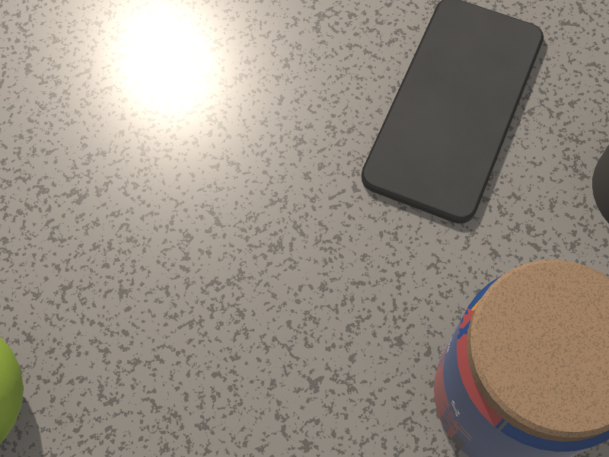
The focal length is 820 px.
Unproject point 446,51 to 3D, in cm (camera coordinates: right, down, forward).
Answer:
(9.3, -11.5, 53.7)

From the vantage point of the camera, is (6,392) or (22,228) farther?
(22,228)

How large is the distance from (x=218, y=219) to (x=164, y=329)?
0.075 m

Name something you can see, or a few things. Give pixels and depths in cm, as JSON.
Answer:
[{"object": "phone", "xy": [453, 110], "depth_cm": 52.0}, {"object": "jar", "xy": [530, 365], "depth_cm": 35.1}]

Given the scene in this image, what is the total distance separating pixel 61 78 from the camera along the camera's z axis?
547 millimetres

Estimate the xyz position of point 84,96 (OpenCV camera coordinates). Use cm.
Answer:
(-14.5, -8.7, 54.1)

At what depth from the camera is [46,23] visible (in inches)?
22.21

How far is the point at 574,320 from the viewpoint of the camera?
1.175ft

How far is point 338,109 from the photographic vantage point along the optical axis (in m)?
0.532

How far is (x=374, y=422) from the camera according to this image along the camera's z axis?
456 mm

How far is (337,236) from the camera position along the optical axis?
0.499 m

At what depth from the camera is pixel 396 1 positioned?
56.3cm

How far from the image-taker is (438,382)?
438 millimetres

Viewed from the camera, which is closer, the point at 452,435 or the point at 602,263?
the point at 452,435

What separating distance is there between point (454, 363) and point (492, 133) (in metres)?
0.184

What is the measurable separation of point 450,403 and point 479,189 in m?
0.146

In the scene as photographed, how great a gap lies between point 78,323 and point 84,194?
8.3cm

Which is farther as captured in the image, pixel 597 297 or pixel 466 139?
pixel 466 139
